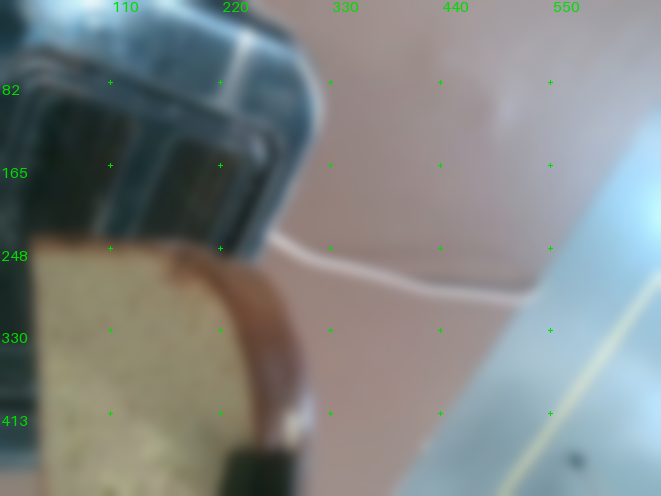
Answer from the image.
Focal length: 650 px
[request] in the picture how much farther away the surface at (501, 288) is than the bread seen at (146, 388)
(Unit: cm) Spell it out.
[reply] fifty-nine centimetres
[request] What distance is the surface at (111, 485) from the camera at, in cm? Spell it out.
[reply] eighteen centimetres
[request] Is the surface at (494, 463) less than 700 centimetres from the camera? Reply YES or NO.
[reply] YES
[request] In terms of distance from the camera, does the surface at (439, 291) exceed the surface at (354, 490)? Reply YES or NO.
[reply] NO
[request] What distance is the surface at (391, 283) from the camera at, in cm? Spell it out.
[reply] sixty-six centimetres
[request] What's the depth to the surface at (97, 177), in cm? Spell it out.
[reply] twenty-six centimetres
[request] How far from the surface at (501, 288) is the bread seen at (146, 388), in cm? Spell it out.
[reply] sixty-four centimetres
